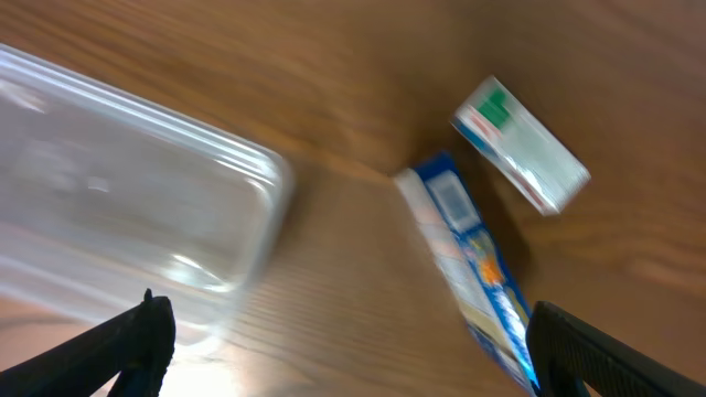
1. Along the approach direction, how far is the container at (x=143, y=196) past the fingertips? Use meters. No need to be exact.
0.20
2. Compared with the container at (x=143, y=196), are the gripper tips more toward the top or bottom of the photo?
bottom
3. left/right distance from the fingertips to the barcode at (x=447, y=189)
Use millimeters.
right by 61
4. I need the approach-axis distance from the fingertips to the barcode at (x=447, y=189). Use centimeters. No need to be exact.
14
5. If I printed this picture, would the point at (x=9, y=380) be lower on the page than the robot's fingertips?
yes
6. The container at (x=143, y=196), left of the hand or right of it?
left
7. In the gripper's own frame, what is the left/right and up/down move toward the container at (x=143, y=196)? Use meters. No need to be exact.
left by 0.18, down by 0.05
